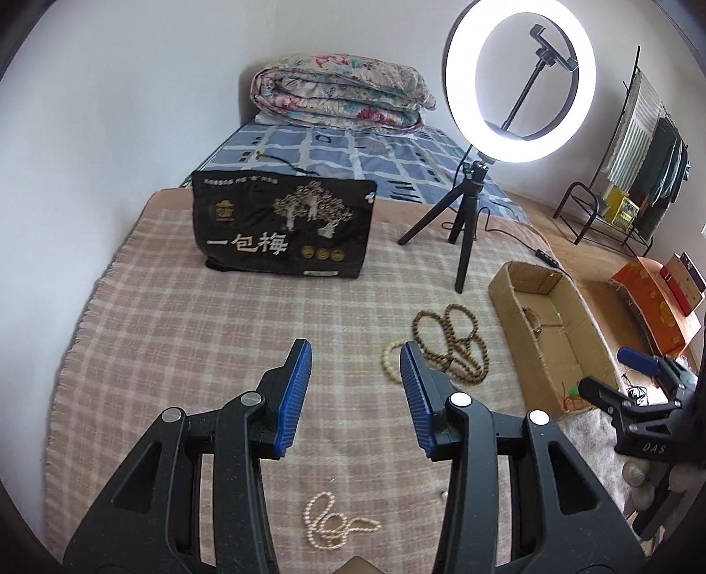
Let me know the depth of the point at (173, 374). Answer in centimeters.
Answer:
24.4
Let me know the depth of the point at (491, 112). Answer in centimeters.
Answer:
134.2
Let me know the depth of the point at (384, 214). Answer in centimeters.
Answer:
53.5
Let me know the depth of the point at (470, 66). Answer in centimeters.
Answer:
19.8
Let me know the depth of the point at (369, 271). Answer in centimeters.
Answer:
41.3
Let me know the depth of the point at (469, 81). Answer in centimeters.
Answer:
21.3
